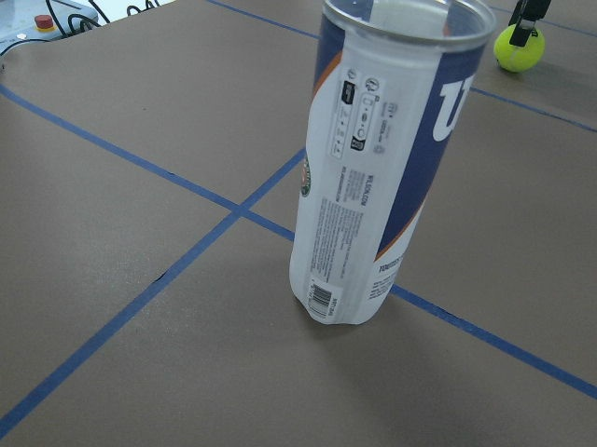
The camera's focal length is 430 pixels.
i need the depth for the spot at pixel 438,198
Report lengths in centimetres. Approx. 42.9 cm
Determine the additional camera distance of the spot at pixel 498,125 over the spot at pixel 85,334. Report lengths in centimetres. Approx. 25.1 cm
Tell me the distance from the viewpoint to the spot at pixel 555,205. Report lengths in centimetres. Approx. 43.9 cm
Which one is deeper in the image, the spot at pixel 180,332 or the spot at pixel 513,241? The spot at pixel 513,241
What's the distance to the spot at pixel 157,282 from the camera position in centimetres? Approx. 32.7 cm
